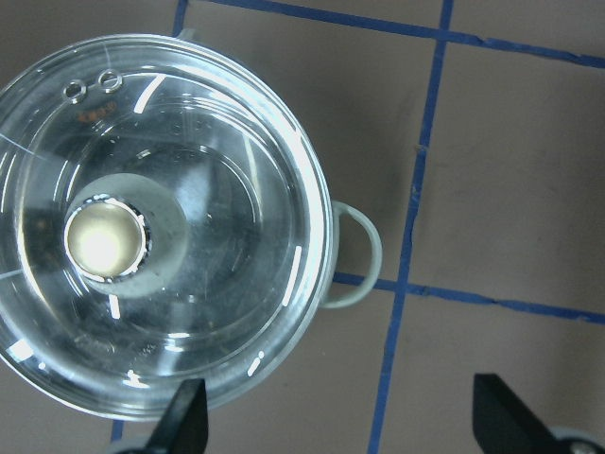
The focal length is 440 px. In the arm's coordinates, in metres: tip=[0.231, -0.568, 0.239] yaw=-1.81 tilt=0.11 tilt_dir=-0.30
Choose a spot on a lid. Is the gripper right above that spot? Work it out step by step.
Lid: at (166, 215)
Where the gripper would land: (317, 293)
Offset right in the image ≈ -0.088 m
Offset up in the image ≈ 0.068 m
Image right, in the arm's axes = (cos(yaw), sin(yaw)) = (cos(-1.81), sin(-1.81)) = (-0.237, -0.972)
Image up, in the arm's axes = (-sin(yaw), cos(yaw)) = (0.972, -0.237)
Move = offset right × image right + offset up × image up = -0.088 × (-0.237, -0.972) + 0.068 × (0.972, -0.237) = (0.087, 0.069) m
New position = tip + move = (0.231, -0.568) + (0.087, 0.069) = (0.318, -0.499) m
Distance to move = √(0.087² + 0.069²) = 0.111 m
Lined up (within 0.02 m)? 0.111 ≥ 0.02, so no
